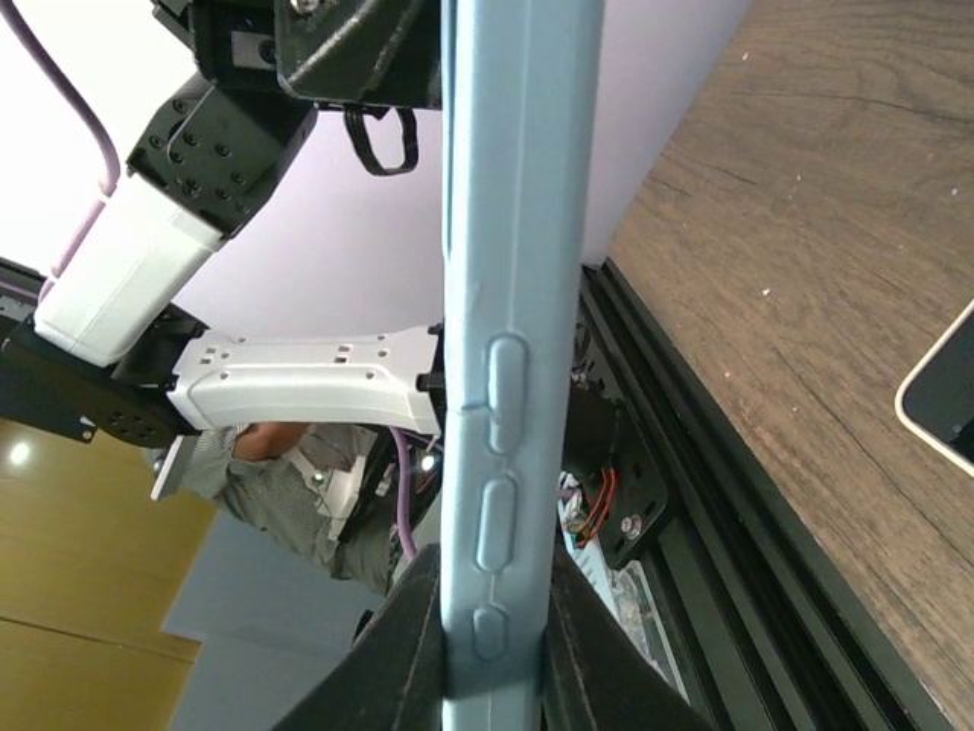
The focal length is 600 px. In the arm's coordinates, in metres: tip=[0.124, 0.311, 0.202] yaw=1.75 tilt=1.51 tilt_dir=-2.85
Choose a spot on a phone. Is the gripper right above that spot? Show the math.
Phone: pixel (935, 396)
Going straight down, the gripper lands: right of the image
Gap right in the image ~ 0.035 m, ignoring height (the point only appears left of the landing spot because of the viewpoint)
Gap up in the image ~ 0.125 m
Image right, in the arm's axes = (cos(yaw), sin(yaw)) = (cos(1.75), sin(1.75)) = (-0.178, 0.984)
Image up, in the arm's axes = (-sin(yaw), cos(yaw)) = (-0.984, -0.178)
Move = gap right * image right + gap up * image up = 0.035 * (-0.178, 0.984) + 0.125 * (-0.984, -0.178) = (-0.129, 0.012) m
Target = tip + move = (0.124, 0.311) + (-0.129, 0.012) = (-0.005, 0.323) m
Length of the move = sqrt((-0.129)**2 + 0.012**2) = 0.130 m
Lined up (within 0.02 m)? 0.130 >= 0.02, so no
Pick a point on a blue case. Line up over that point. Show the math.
Blue case: pixel (519, 60)
Going straight down, the gripper lands: right of the image
Gap right in the image ~ 0.068 m, ignoring height (the point only appears left of the landing spot because of the viewpoint)
Gap up in the image ~ -0.012 m
Image right, in the arm's axes = (cos(yaw), sin(yaw)) = (cos(1.75), sin(1.75)) = (-0.178, 0.984)
Image up, in the arm's axes = (-sin(yaw), cos(yaw)) = (-0.984, -0.178)
Move = gap right * image right + gap up * image up = 0.068 * (-0.178, 0.984) + (-0.012) * (-0.984, -0.178) = (0.000, 0.069) m
Target = tip + move = (0.124, 0.311) + (0.000, 0.069) = (0.124, 0.380) m
Length of the move = sqrt(0.000**2 + 0.069**2) = 0.069 m
Lined up before moving (within 0.02 m)? 0.069 >= 0.02, so no
